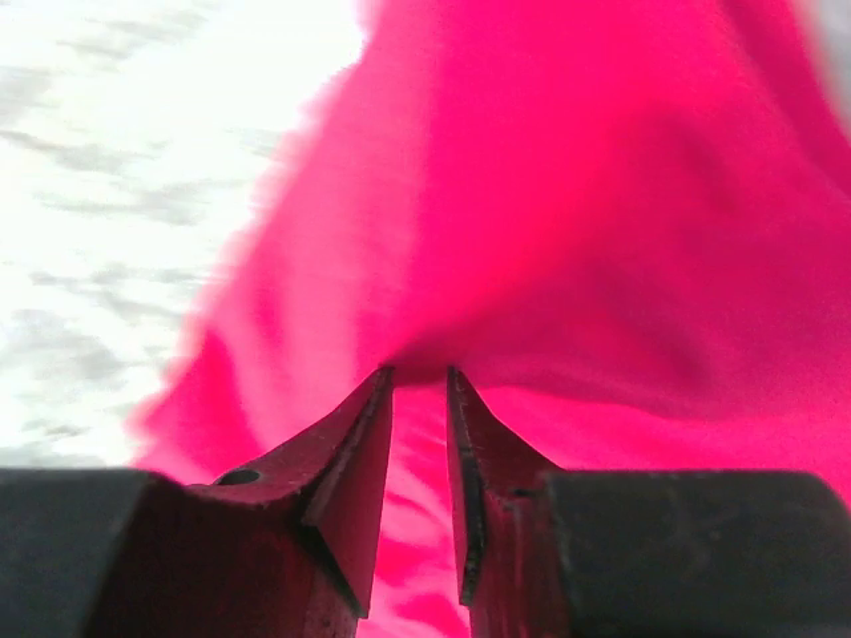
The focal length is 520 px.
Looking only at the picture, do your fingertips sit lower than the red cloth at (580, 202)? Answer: Yes.
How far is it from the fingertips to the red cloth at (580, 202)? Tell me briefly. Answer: About 6.6 cm from the red cloth at (580, 202).
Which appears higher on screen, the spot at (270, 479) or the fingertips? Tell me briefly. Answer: The fingertips are higher in the picture.
